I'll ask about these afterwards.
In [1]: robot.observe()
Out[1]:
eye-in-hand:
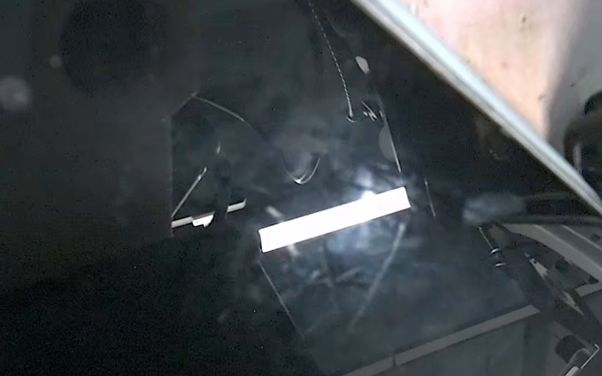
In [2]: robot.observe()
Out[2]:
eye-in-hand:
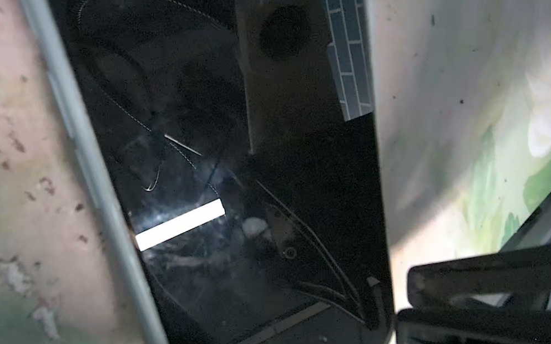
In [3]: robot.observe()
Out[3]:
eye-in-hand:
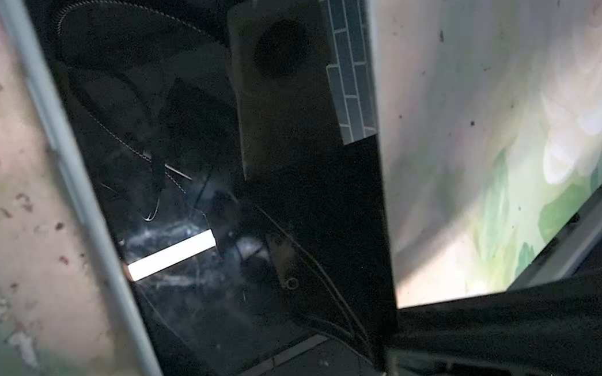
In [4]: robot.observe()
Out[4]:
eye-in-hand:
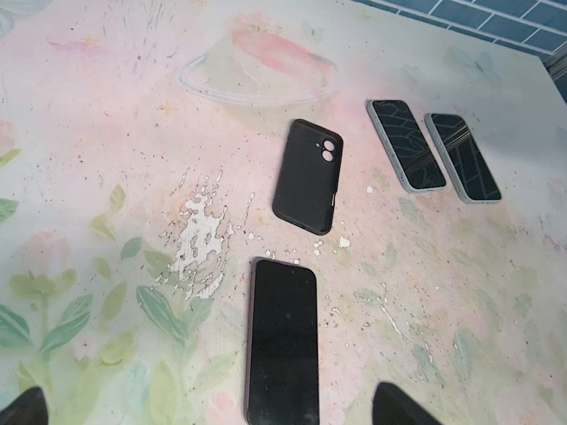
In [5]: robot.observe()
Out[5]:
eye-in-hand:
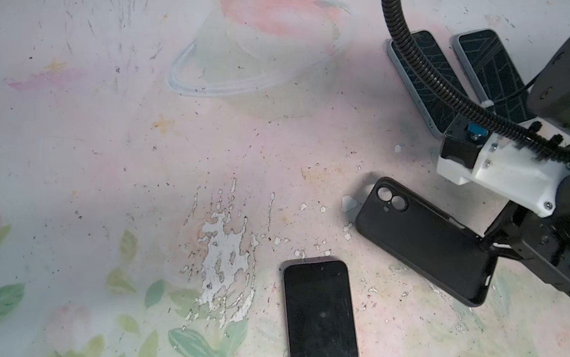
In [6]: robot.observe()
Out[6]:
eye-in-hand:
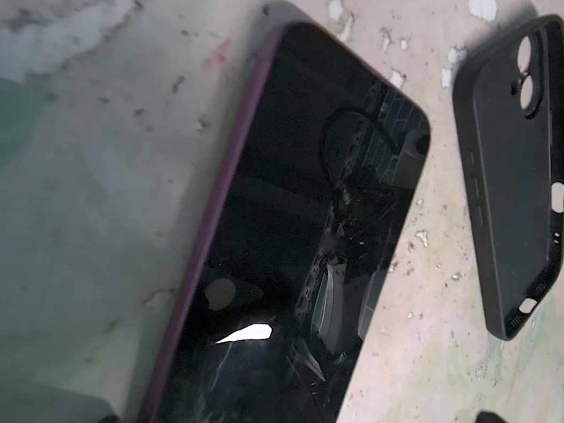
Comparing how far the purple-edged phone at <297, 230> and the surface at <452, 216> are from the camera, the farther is the surface at <452, 216>.
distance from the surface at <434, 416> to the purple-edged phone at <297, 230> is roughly 14.6 centimeters
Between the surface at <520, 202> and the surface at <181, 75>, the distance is 19.0 centimeters.
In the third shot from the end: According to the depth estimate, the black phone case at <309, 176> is 44.2 centimeters from the camera.
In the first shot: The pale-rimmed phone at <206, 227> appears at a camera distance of 7.4 centimeters.
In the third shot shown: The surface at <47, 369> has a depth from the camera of 6.6 centimeters.
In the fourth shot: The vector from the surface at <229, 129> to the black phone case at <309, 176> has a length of 11.7 centimeters.
